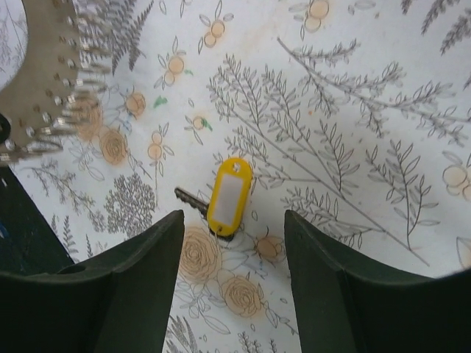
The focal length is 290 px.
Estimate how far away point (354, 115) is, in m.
0.14
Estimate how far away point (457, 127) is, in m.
0.13
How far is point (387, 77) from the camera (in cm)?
13.7
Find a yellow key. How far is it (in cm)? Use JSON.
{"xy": [231, 189], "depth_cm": 17.8}
